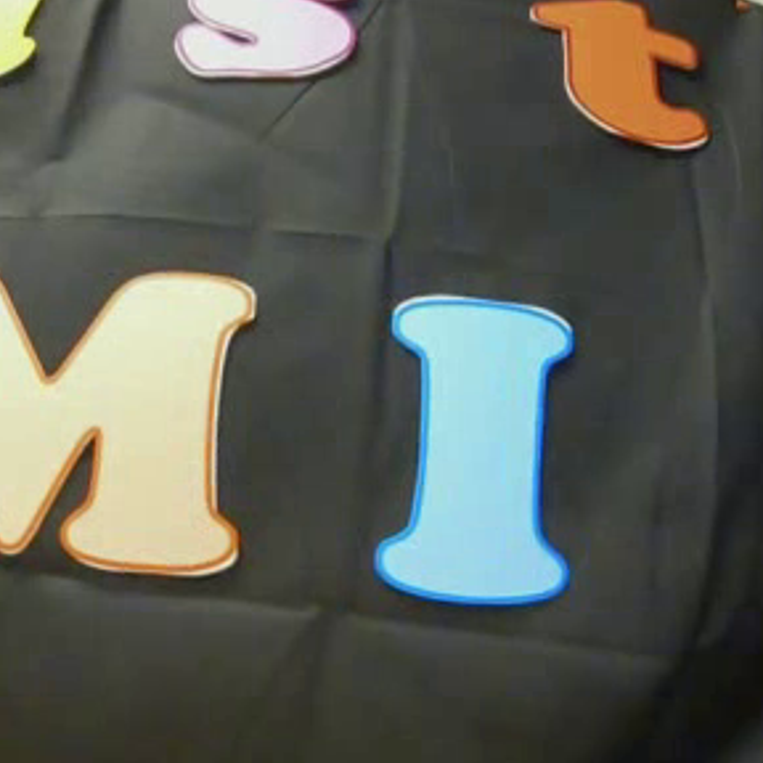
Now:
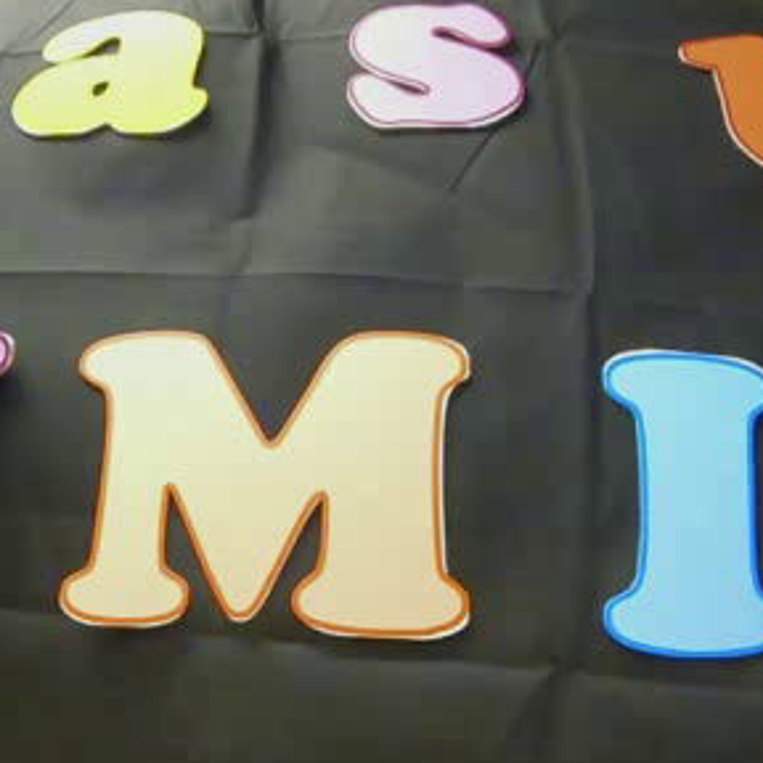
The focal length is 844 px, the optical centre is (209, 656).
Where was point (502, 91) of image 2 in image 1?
[331, 43]
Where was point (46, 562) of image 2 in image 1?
out of view
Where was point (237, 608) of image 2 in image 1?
[7, 540]
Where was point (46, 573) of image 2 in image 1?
out of view
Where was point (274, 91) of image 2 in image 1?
[104, 40]
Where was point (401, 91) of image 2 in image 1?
[229, 41]
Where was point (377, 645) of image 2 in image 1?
[144, 580]
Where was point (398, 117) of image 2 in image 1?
[221, 66]
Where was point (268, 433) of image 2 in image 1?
[48, 369]
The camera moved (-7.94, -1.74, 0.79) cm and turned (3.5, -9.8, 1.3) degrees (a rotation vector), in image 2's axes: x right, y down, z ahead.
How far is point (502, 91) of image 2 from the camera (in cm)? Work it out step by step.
Match in image 1: (331, 43)
Lens distortion: too large to triangulate
Depth ≈ 65.8 cm
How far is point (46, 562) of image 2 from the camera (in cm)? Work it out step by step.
Match in image 1: out of view, so can't triangulate
Depth ≈ 80.1 cm
